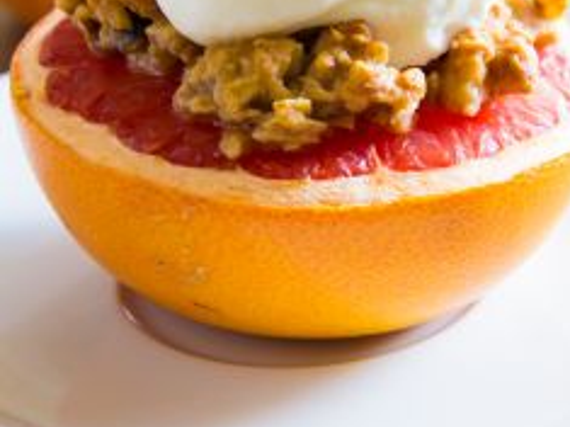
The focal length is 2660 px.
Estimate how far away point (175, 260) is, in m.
0.501
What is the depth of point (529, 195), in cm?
51.0
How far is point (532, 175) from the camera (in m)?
0.508
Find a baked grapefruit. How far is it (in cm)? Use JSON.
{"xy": [304, 202], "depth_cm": 49.1}
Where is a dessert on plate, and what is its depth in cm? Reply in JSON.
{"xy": [304, 88], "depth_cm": 49.5}
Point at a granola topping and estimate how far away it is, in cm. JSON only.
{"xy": [311, 59], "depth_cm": 50.2}
